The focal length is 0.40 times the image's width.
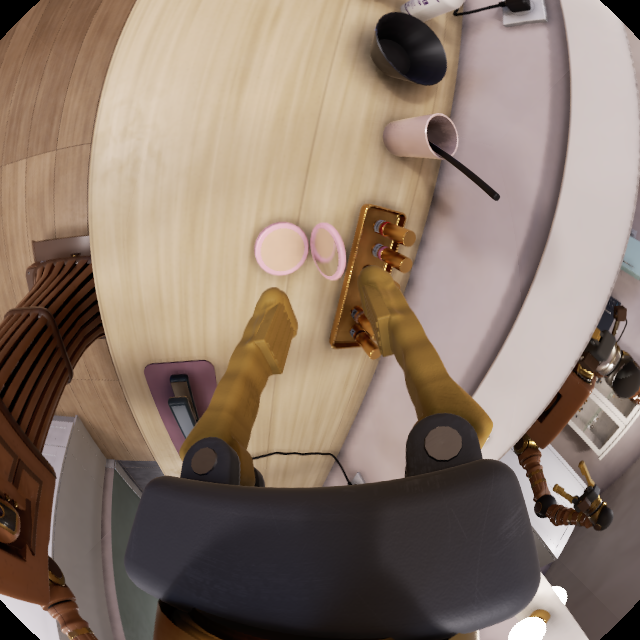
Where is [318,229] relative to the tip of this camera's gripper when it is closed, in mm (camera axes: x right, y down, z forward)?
(-5, -98, 157)

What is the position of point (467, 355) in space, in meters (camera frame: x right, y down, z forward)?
(0.214, 0.051, 0.327)

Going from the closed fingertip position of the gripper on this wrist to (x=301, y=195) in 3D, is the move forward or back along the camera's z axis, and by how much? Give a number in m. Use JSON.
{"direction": "forward", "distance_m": 0.163}

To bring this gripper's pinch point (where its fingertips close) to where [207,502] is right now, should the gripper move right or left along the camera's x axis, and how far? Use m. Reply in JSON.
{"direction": "left", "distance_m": 0.026}

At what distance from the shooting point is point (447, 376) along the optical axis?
0.220 feet

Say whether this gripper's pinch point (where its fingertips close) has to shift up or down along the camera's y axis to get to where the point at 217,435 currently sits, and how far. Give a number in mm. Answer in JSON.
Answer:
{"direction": "down", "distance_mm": 47}

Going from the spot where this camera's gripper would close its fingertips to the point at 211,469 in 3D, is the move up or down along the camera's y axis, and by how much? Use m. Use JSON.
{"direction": "down", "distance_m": 0.051}

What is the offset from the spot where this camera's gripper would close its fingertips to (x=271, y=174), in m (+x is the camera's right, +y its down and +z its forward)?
(-0.062, -0.166, 0.135)

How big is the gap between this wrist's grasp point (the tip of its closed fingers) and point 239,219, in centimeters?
21.4

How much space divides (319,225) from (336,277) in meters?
0.065

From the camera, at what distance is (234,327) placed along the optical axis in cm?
36.0

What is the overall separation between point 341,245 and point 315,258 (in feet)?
0.205

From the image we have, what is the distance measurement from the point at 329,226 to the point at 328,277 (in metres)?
0.065

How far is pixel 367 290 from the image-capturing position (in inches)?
4.45

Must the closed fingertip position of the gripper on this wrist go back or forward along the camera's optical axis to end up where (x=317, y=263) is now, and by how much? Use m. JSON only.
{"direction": "forward", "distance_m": 0.188}

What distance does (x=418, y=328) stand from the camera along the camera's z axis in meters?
0.087

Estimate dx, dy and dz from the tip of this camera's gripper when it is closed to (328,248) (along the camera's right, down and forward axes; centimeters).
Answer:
(0.7, -7.3, 15.3)

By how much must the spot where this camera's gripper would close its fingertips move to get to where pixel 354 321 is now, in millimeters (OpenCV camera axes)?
(56, 12, 299)

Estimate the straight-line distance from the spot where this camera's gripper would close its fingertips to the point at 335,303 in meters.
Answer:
0.270

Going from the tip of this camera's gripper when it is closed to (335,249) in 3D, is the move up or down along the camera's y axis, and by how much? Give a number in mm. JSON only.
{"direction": "up", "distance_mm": 68}
